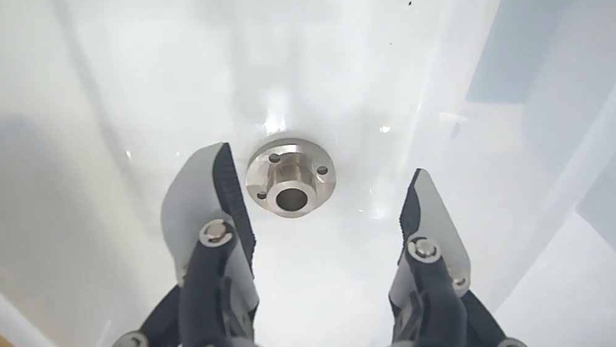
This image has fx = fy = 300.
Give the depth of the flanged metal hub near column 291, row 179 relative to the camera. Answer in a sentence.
The estimated depth of the flanged metal hub near column 291, row 179 from the camera is 0.163m.
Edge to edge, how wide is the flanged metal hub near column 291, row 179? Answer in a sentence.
Width-wise, the flanged metal hub near column 291, row 179 comes in at 0.053m.
